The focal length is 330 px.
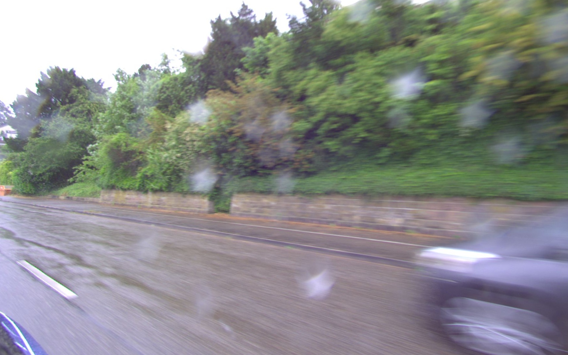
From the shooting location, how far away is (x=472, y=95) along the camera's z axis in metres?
8.44

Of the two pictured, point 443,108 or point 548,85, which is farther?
point 443,108

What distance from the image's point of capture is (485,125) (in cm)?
816

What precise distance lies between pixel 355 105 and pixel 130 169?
1576 cm

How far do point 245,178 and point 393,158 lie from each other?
598 cm

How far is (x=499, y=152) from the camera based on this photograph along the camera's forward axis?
26.2 feet

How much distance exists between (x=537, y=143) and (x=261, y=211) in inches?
330

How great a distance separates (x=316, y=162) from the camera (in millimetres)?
11245

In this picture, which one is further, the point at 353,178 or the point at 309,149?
the point at 309,149

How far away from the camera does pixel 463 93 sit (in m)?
8.54

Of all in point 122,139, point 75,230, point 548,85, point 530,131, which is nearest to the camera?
point 548,85

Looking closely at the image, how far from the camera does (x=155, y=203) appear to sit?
17306 mm

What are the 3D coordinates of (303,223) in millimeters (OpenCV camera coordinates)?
(645, 1487, 10915)

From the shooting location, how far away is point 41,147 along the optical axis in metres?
30.0

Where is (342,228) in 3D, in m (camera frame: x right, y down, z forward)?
(1.73, 1.47, 9.66)

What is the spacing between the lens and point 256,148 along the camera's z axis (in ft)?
37.7

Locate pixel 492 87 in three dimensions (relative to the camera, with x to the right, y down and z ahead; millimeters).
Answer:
(4458, -1865, 7001)

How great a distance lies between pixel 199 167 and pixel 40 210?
1107 cm

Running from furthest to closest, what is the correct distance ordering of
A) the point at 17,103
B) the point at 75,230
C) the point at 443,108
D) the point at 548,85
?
1. the point at 17,103
2. the point at 75,230
3. the point at 443,108
4. the point at 548,85

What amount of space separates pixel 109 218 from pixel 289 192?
8.09 meters

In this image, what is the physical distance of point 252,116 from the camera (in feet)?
37.0

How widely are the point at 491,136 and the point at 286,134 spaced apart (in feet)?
19.0

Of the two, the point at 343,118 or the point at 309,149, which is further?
the point at 309,149
